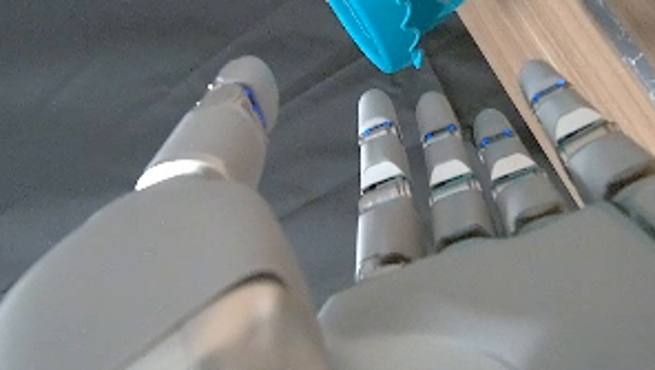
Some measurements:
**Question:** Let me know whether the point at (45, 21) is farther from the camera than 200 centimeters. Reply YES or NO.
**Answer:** NO

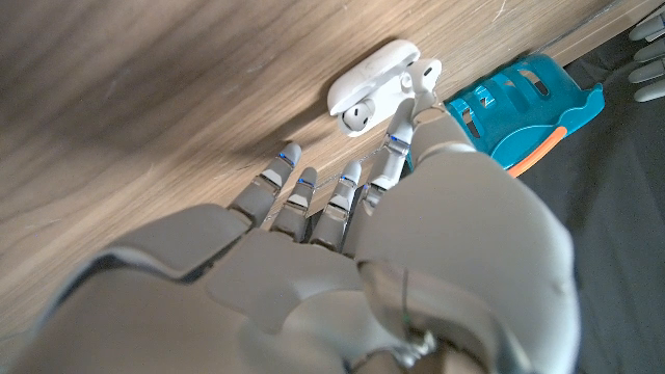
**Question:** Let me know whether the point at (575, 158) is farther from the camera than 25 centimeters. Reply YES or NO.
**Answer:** YES

